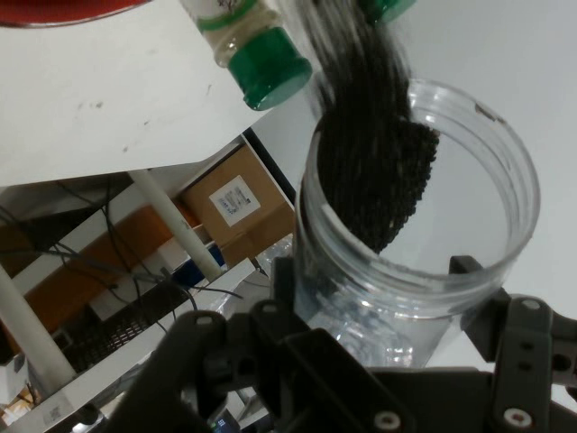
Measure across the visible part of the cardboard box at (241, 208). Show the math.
True span ≈ 24.3 cm
Endpoints: (213, 168), (268, 246)
Span in pixels = √((268 − 213)² + (246 − 168)²) = 95 px
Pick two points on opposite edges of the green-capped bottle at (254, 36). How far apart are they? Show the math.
True span ≈ 3.7 cm
Endpoints: (215, 61), (282, 20)
Span in pixels = √((282 − 215)² + (61 − 20)²) = 79 px
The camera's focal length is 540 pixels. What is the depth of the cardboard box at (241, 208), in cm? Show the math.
Distance from the camera = focal length × true span ÷ span in pixels = 540 × 24.3 ÷ 95 = 138.1 cm
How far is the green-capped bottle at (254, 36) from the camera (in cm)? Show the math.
Distance from the camera = focal length × true span ÷ span in pixels = 540 × 3.7 ÷ 79 = 25.3 cm
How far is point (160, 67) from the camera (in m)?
0.421
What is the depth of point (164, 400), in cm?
10.6
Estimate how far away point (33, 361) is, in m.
0.753
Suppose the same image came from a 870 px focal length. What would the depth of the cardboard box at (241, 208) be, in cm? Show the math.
Distance from the camera = focal length × true span ÷ span in pixels = 870 × 24.3 ÷ 95 = 222.5 cm
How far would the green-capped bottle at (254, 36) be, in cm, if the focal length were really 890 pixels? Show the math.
Distance from the camera = focal length × true span ÷ span in pixels = 890 × 3.7 ÷ 79 = 41.7 cm
